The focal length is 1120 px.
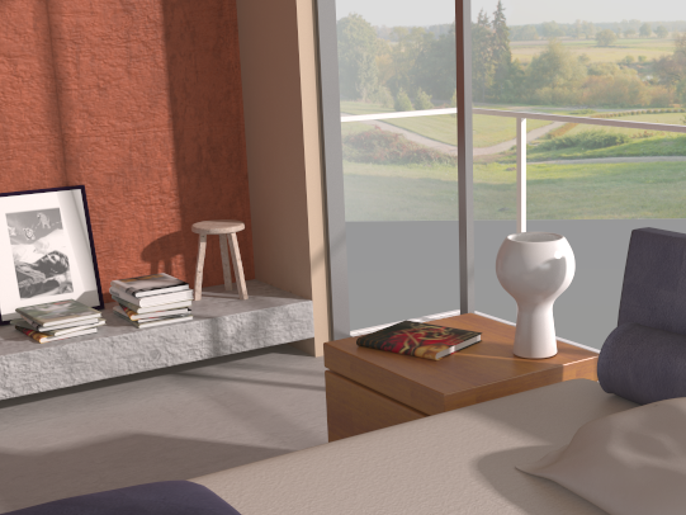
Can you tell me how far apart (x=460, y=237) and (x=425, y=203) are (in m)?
17.9

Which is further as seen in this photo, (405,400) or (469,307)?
(469,307)

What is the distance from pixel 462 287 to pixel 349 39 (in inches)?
703

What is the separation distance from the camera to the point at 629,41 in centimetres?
2094

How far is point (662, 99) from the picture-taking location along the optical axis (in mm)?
21046

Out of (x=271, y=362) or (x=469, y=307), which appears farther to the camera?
(x=271, y=362)

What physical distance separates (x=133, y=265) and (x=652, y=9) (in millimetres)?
17435

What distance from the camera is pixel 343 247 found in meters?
5.19

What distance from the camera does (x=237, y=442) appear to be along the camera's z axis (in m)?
4.20

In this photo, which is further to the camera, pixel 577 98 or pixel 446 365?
pixel 577 98

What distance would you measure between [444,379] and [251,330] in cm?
215

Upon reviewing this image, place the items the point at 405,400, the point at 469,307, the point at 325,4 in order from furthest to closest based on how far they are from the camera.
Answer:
the point at 325,4 > the point at 469,307 > the point at 405,400

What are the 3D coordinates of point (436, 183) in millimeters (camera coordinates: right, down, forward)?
(1837, -1443, 22033)

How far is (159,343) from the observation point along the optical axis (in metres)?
4.82

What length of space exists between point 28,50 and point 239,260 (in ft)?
4.10

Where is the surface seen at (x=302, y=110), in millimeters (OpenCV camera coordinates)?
(-172, -635, 5008)

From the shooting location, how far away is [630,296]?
2904 millimetres

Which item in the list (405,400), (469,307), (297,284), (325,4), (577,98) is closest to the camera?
(405,400)

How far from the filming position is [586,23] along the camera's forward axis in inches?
827

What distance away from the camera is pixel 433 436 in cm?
257

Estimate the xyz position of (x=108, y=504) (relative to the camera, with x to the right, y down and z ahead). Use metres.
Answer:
(-0.46, 0.49, 2.23)

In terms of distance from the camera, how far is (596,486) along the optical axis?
2107 millimetres

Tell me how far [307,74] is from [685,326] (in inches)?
104
